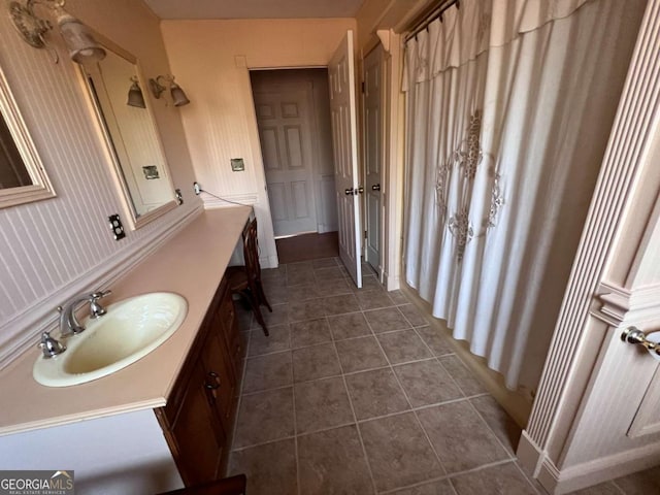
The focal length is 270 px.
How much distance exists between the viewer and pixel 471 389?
5.14 feet

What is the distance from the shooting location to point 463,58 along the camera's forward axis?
1305mm

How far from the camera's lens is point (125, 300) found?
3.73ft

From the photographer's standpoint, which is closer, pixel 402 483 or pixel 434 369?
pixel 402 483

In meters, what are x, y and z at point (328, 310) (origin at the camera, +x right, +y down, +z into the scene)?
(-0.01, 0.55, 2.35)

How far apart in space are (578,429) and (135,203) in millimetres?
2290

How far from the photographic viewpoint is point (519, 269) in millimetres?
1158

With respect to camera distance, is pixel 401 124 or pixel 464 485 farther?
pixel 401 124

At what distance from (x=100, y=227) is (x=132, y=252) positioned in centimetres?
23

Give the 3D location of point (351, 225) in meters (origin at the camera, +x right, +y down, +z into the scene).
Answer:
(0.20, -0.21, 2.61)

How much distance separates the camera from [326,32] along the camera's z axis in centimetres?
255

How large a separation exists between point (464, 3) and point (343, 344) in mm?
2031

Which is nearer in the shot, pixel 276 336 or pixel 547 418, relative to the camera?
pixel 547 418

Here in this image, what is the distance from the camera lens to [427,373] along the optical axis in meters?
1.69

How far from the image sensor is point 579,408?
0.93 m

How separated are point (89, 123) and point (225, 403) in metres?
1.51

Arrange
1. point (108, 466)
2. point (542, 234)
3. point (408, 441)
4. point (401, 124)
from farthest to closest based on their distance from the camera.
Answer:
point (401, 124)
point (408, 441)
point (542, 234)
point (108, 466)

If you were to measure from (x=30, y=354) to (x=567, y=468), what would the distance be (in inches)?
77.3

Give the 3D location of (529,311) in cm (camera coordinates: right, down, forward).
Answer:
(83, 27, 113)

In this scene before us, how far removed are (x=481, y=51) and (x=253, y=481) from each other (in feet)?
7.00

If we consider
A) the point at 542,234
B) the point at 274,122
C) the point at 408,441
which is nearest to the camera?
the point at 542,234

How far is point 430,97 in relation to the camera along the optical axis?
1626mm

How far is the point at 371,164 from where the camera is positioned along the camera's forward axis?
2.63 meters
